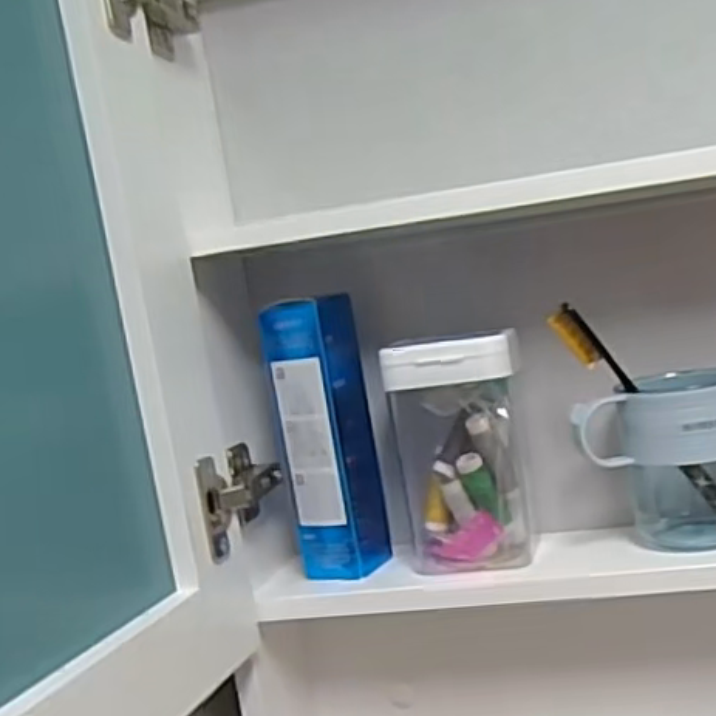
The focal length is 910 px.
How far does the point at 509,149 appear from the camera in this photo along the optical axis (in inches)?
25.59

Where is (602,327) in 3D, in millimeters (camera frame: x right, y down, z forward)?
(179, -22, 649)

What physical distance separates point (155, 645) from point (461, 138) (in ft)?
1.290

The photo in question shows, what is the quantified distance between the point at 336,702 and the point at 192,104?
43.4 centimetres

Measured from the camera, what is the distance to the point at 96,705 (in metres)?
0.501

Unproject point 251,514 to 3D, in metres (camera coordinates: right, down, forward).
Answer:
(-0.069, 0.105, 0.607)

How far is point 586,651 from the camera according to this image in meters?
0.626

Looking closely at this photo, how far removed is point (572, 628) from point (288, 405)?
0.259m

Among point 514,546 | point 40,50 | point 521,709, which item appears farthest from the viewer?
point 521,709

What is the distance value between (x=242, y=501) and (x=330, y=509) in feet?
0.185

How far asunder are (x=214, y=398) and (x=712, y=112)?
381mm

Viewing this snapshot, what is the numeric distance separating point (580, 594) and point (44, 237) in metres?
0.404

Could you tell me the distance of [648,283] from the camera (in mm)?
640

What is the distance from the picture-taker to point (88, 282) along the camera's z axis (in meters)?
0.540

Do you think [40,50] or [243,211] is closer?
[40,50]

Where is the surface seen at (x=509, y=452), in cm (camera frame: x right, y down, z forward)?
(10.0, 6.2, 58.0)

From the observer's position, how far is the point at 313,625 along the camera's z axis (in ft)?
2.202

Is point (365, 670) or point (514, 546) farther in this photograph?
point (365, 670)

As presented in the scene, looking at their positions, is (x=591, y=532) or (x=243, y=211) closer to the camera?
(x=591, y=532)

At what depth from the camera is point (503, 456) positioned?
57.2 centimetres

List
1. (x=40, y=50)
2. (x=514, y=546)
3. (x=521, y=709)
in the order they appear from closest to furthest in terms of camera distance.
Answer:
(x=40, y=50)
(x=514, y=546)
(x=521, y=709)

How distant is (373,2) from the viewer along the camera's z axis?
639mm

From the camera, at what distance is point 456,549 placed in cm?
58.7
